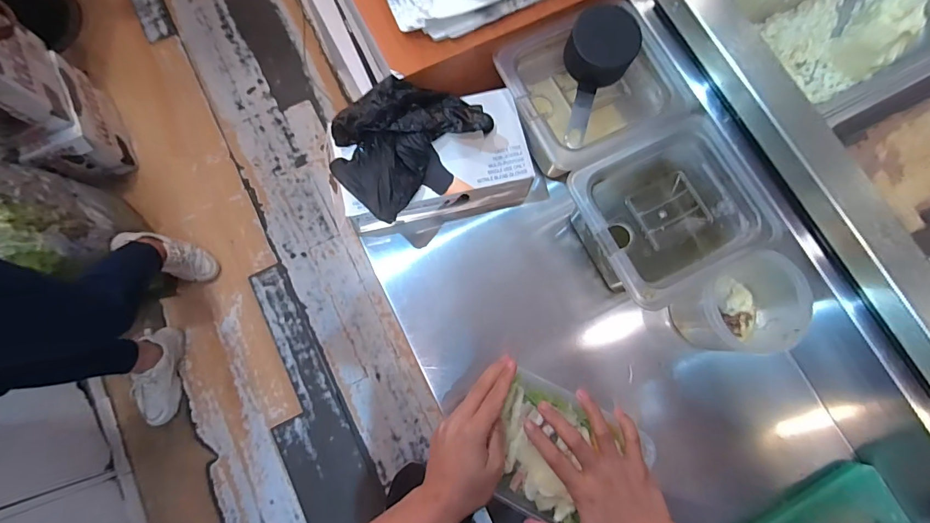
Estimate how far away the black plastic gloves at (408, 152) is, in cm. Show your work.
Endpoints: (331, 134), (470, 188)
Actual size ~ 15.3 cm
Size in pixels = sqrt((470 - 331)**2 + (188 - 134)**2) = 149 px
Focal length ~ 410 px
Depth = focal length * actual size / size in pixels = 410 * 15.3 / 149 = 42.1 cm
